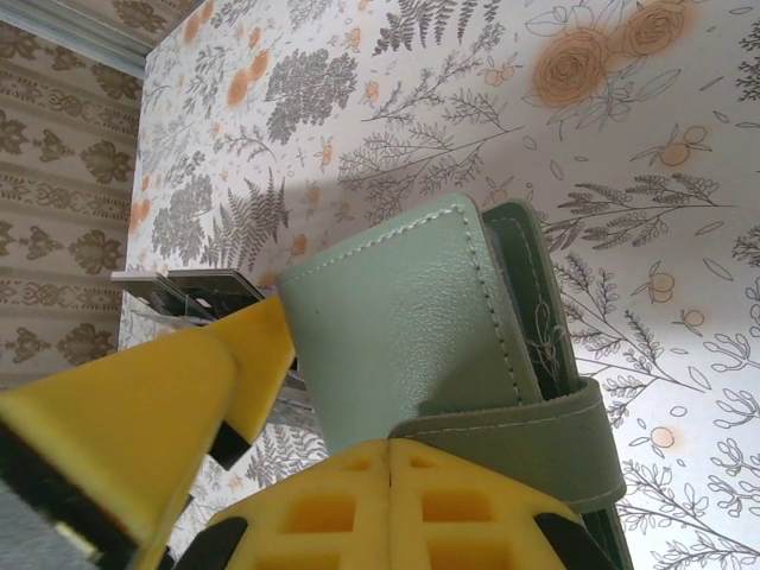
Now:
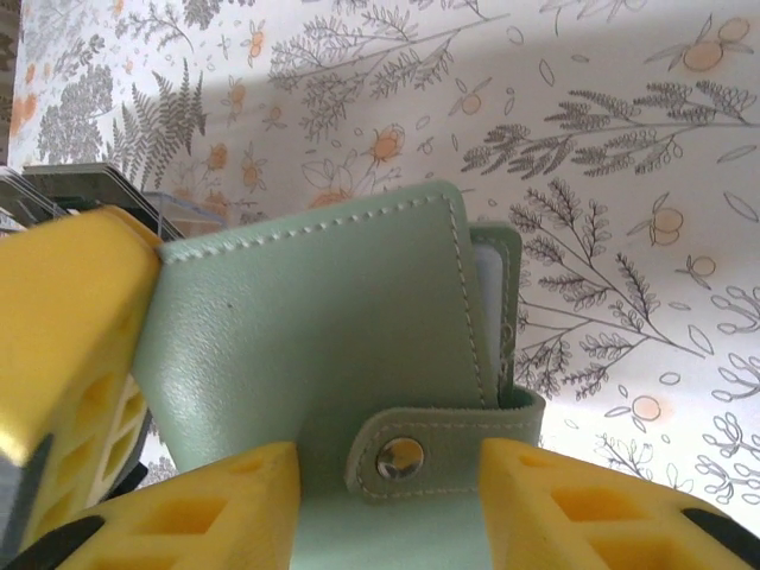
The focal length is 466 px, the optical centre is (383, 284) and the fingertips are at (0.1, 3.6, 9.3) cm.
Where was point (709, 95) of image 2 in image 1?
[683, 184]
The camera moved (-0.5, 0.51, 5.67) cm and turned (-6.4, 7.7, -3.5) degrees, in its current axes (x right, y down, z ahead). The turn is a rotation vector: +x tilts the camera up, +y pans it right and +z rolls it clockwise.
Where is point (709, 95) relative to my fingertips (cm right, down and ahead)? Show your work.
Same point in image 1: (683, 184)
Lens distortion: small
Corrected for the turn = (683, 184) rotated by (6.4, -7.7, 3.5) degrees = (614, 154)
Disparity in x = 614 − 709 = -95 px
Pixels from centre = 614 − 383 = 231 px
Depth = (focal length × move right − pixels from centre × move ahead) ÷ disparity = (466 × (-0.5) − 231 × 5.67) ÷ (-95) = (-233 − 1309.77) ÷ (-95) = -1542.77 ÷ (-95) = 16.2 cm
Right of the camera ≈ 11.5 cm
Down from the camera ≈ -6.7 cm
Offset = (right, down, depth) − fingertips = (11.5, -6.7, 16.2) − (0.1, 3.6, 9.3) = (11.4, -10.3, 6.9) cm
Between the fingers? no
